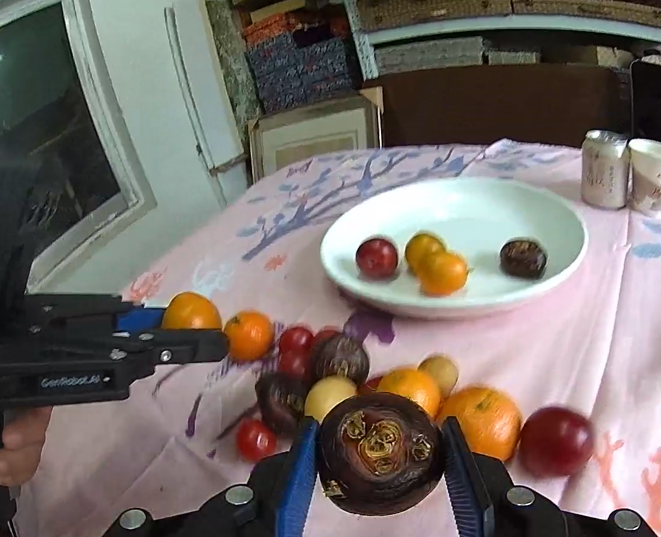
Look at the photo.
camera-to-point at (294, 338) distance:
11.0 in
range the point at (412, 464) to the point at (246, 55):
74.0 in
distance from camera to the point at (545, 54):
38.6 in
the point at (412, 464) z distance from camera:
3.7 in
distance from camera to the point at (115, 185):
51.3 in
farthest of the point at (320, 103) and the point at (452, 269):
the point at (320, 103)
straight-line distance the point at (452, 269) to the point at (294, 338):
5.3 in
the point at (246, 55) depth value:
61.0 in
